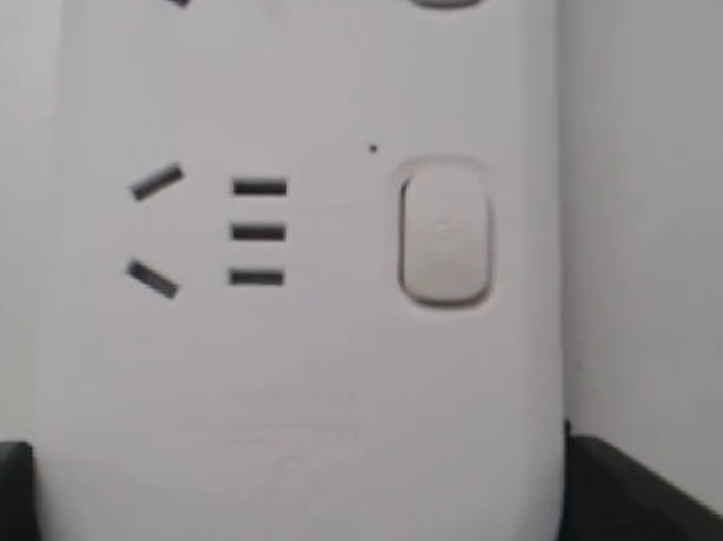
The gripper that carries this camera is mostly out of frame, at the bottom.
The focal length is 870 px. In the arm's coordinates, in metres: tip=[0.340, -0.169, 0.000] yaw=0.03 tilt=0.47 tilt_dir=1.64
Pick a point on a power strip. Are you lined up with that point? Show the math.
Power strip: pixel (294, 326)
Where the gripper would land: (300, 537)
Offset right in the picture ≈ -0.001 m
Offset up in the picture ≈ 0.028 m
Picture right, in the arm's axes = (cos(yaw), sin(yaw)) = (cos(0.03), sin(0.03)) = (1.000, 0.030)
Picture up, in the arm's axes = (-sin(yaw), cos(yaw)) = (-0.030, 1.000)
Move = offset right * picture right + offset up * picture up = -0.001 * (1.000, 0.030) + 0.028 * (-0.030, 1.000) = (-0.002, 0.028) m
New position = tip + move = (0.340, -0.169) + (-0.002, 0.028) = (0.338, -0.141) m
Length of the move = sqrt((-0.002)^2 + 0.028^2) = 0.028 m
Lined up (within 0.02 m)? 0.028 >= 0.02, so no
